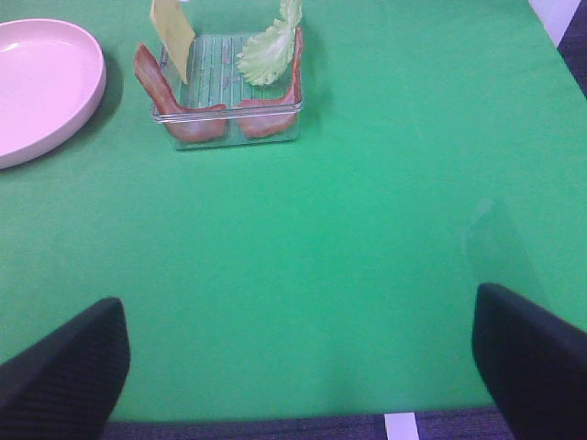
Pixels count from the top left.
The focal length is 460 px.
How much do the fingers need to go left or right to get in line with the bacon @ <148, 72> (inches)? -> Left 4.6 in.
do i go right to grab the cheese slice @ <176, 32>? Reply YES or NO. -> NO.
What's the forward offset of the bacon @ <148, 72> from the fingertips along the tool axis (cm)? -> ~30.8 cm.
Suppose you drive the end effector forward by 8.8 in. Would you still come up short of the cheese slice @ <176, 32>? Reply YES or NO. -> YES.
